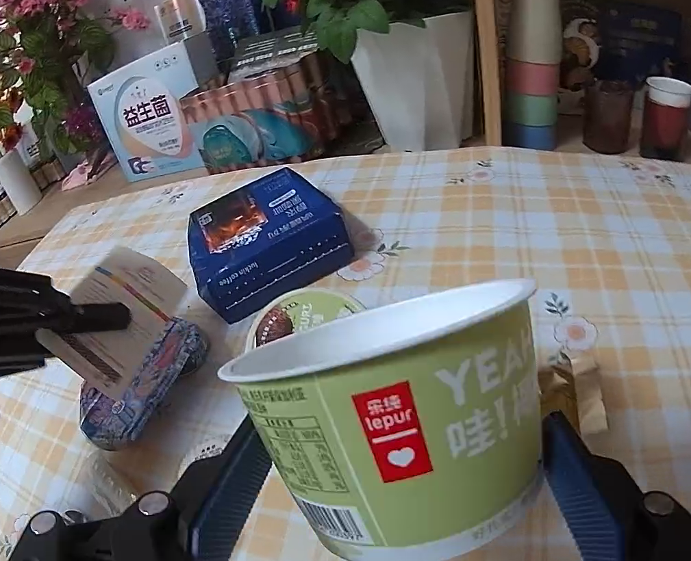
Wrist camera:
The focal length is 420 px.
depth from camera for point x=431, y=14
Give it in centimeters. 40.6 centimeters
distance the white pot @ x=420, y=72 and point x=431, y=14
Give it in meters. 0.073 meters
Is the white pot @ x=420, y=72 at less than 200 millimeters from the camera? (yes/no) no
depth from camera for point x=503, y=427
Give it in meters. 0.080 meters
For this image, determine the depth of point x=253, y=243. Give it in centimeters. 38.7 centimeters
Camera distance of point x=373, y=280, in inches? 13.1 inches
